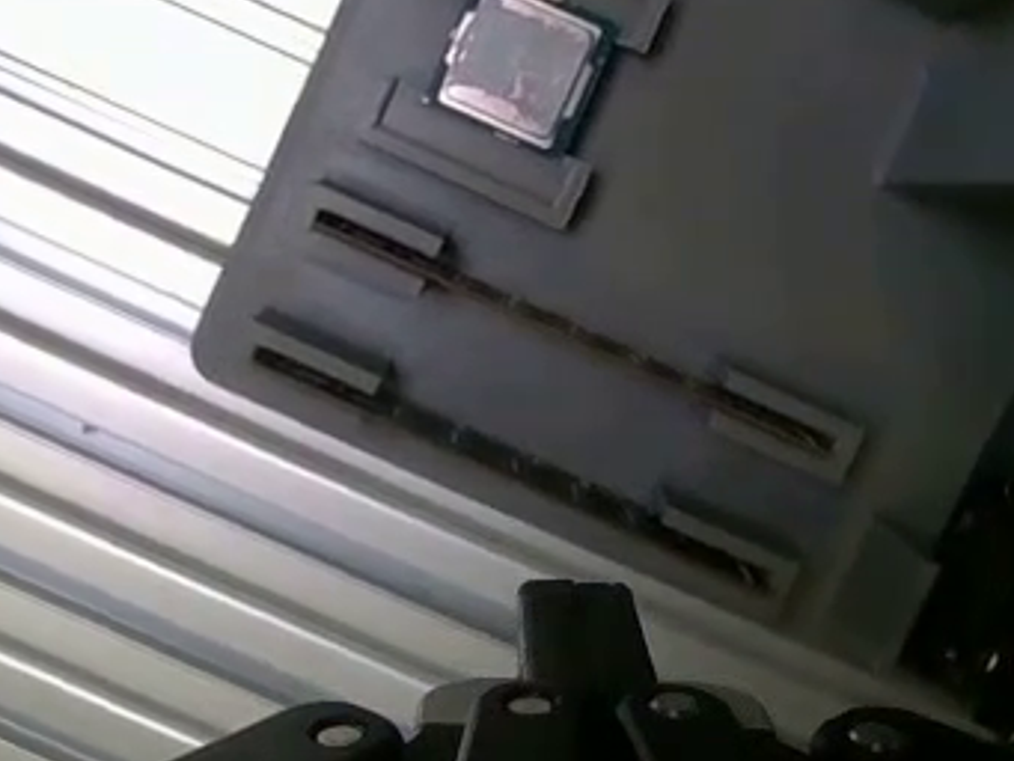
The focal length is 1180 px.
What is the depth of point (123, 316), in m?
0.31
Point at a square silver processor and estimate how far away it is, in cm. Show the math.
Position in the image: (521, 63)
Edge pixels: (453, 32), (591, 94)
Size in pixels = √((591 - 453)² + (94 - 32)²) = 151 px
Actual size ≈ 3.7 cm
Distance from the camera = focal length × actual size / size in pixels = 1180 × 3.7 / 151 = 28.9 cm
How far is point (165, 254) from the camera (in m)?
0.30
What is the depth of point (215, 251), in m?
0.30
